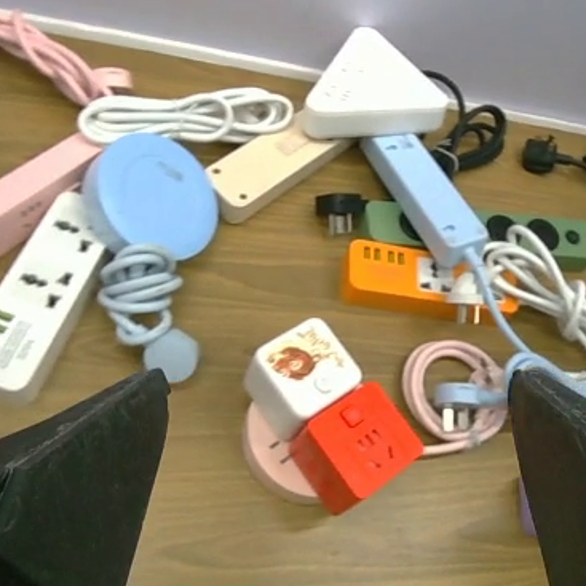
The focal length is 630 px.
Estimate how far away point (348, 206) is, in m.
0.551
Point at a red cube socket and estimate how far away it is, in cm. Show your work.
Location: (356, 444)
Opposite edges: (308, 480), (401, 413)
Size in pixels = sqrt((401 - 308)**2 + (480 - 413)**2) = 115 px
Physical size ~ 7.7 cm
Depth = focal length * physical size / size in pixels = 630 * 7.7 / 115 = 42.2 cm
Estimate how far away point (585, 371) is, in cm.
58.2
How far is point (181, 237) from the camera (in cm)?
47.3
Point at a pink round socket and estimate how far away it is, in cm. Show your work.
Location: (269, 460)
Opposite edges: (246, 414), (293, 501)
Size in pixels = sqrt((293 - 246)**2 + (501 - 414)**2) = 99 px
Physical size ~ 6.9 cm
Depth = focal length * physical size / size in pixels = 630 * 6.9 / 99 = 43.9 cm
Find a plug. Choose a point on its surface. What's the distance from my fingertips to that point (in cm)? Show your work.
Where the fingertips would meet: at (339, 382), depth ~ 14.9 cm
Plug: at (339, 208), depth ~ 54.6 cm
Forward = object depth - fingertip depth = 54.6 - 14.9 = 39.7 cm
Right of the fingertips ~ -1.5 cm
Down from the fingertips ~ -10.8 cm
Straight-line distance = sqrt(forward**2 + right**2 + down**2) = sqrt(39.7**2 + (-1.5)**2 + (-10.8)**2) = 41.2 cm
